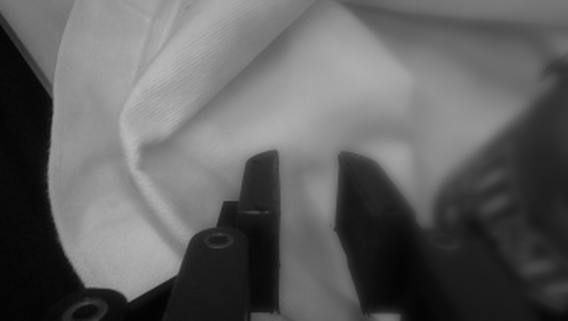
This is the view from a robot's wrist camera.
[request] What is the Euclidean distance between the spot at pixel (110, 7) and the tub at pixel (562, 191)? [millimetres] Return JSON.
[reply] {"value_mm": 205}
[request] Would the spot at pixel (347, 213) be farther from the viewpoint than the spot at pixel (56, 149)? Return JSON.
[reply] {"value": false}
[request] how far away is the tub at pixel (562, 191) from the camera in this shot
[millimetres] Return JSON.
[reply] {"value_mm": 84}
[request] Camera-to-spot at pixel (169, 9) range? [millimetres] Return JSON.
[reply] {"value_mm": 188}
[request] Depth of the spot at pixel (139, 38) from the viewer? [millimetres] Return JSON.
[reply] {"value_mm": 183}
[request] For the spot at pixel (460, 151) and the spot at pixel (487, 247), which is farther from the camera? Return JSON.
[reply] {"value": "spot at pixel (460, 151)"}
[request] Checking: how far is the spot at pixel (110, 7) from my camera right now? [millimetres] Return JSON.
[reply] {"value_mm": 188}
